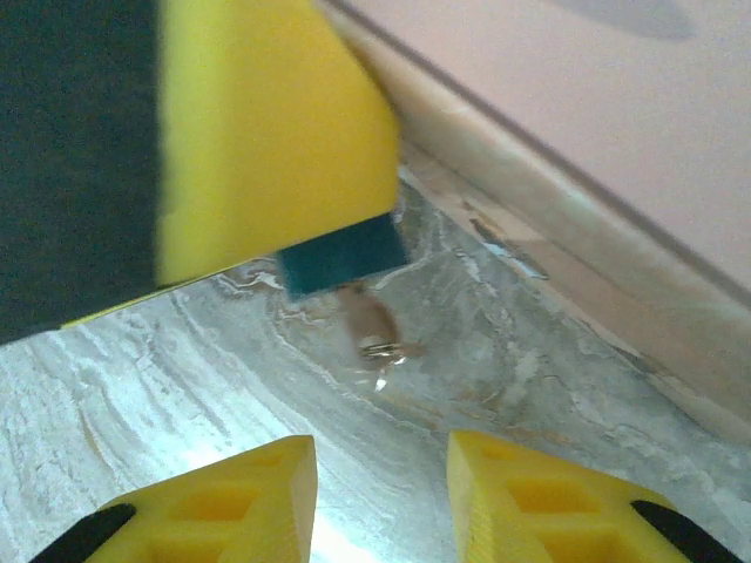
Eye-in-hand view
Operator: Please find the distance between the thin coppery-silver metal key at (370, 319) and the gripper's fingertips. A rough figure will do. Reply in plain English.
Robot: The gap between the jaw tips and the thin coppery-silver metal key at (370, 319) is about 0.05m.
